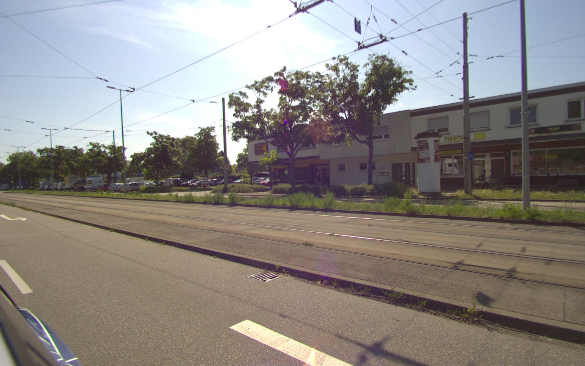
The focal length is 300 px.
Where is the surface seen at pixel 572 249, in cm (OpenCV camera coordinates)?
(521, 120, 557)

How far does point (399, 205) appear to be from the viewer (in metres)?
11.8

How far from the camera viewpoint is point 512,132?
73.8ft

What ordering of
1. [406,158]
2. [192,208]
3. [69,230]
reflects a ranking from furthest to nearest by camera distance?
1. [406,158]
2. [192,208]
3. [69,230]

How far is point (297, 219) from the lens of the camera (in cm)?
1109

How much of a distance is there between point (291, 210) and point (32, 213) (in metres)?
15.4

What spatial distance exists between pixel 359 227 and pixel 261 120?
18.9 m

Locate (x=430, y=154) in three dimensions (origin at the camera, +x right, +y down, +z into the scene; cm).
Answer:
(930, -173, 1979)

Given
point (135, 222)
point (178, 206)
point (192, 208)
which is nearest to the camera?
point (135, 222)

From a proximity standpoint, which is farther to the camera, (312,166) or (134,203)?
(312,166)

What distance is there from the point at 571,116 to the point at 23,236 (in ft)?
111

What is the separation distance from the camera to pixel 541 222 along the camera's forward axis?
8093 millimetres

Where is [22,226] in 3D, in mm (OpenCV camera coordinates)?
(-10340, 1694, 11848)

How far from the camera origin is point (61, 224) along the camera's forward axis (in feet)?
41.2

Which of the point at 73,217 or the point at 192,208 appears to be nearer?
the point at 73,217

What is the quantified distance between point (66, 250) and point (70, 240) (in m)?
2.16

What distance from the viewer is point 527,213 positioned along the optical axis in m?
8.79

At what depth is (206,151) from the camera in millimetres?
47137

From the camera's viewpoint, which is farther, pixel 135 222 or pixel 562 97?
pixel 562 97

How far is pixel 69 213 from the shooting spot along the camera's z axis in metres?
16.6

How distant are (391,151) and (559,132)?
11788mm

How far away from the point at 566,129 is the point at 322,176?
86.1ft

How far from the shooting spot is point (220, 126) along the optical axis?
113 ft
